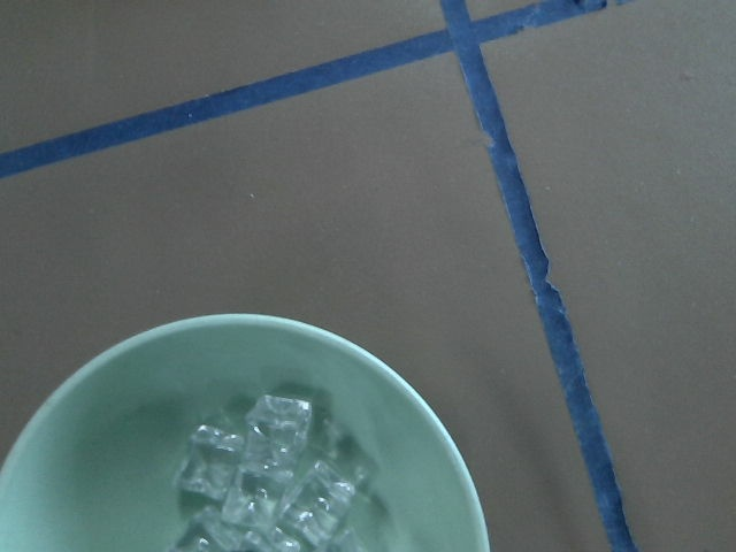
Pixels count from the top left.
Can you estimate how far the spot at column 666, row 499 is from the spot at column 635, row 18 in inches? About 7.3 in, straight-line.
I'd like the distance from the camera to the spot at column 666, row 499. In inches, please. About 7.5 in.
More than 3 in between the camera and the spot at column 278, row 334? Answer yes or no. Yes
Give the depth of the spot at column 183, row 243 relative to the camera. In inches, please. Roughly 8.1 in.
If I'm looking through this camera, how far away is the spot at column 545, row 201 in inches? Looks like 8.0 in.
